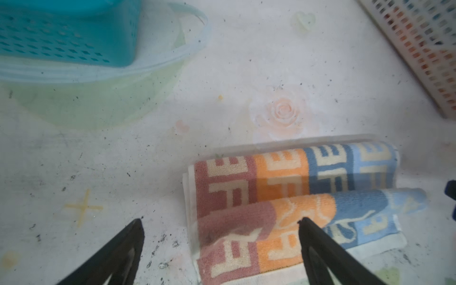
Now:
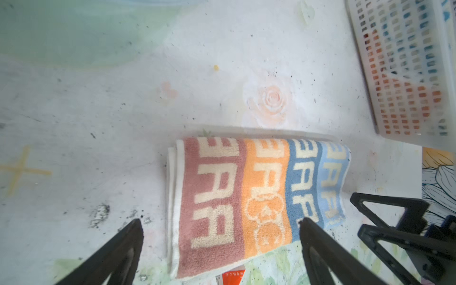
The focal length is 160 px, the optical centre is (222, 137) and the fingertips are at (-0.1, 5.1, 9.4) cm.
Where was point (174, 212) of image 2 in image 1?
[192, 231]
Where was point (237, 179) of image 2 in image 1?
[251, 195]
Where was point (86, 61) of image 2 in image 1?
[120, 119]
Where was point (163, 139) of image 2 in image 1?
[181, 169]
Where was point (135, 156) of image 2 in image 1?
[160, 187]
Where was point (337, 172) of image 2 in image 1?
[383, 176]
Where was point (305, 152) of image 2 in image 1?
[329, 158]
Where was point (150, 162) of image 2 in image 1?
[173, 190]
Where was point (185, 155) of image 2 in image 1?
[195, 177]
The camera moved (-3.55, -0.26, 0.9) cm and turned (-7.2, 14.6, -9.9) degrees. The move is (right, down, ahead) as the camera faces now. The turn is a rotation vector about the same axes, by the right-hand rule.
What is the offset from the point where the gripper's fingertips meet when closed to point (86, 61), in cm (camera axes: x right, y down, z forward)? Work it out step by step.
In image 1: (120, 119)
Lens distortion: small
With the camera's turn undone = (120, 119) rotated by (7.2, -14.6, 9.9) degrees = (53, 65)
Disparity in x = 53 - 86 = -33 px
Pixels from centre = 53 - 222 = -169 px
Depth = (focal length * move right - pixels from centre * move ahead) / disparity = (160 * (-3.55) - (-169) * 0.9) / (-33) = (-568 - (-152.1)) / (-33) = -415.9 / (-33) = 12.6 cm
Right of the camera ≈ -10.7 cm
Down from the camera ≈ -5.6 cm
Offset = (right, down, depth) - fingertips = (-10.7, -5.6, 12.6) - (-0.1, 5.1, 9.4) = (-10.6, -10.7, 3.2) cm
Between the fingers? no
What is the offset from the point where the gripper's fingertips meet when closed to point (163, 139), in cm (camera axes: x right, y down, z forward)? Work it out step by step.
In image 1: (181, 169)
Lens distortion: small
With the camera's turn undone = (181, 169) rotated by (7.2, -14.6, 9.9) degrees = (131, 139)
Disparity in x = 131 - 163 = -32 px
Pixels from centre = 131 - 222 = -91 px
Depth = (focal length * move right - pixels from centre * move ahead) / disparity = (160 * (-3.55) - (-91) * 0.9) / (-32) = (-568 - (-81.9)) / (-32) = -486.1 / (-32) = 15.2 cm
Right of the camera = (x - centre x) * depth / focal length = (163 - 222) * 15.2 / 160 = -5.6 cm
Down from the camera = (y - centre y) * depth / focal length = (139 - 137) * 15.2 / 160 = 0.2 cm
Offset = (right, down, depth) - fingertips = (-5.6, 0.2, 15.2) - (-0.1, 5.1, 9.4) = (-5.5, -4.9, 5.8) cm
Between the fingers? no
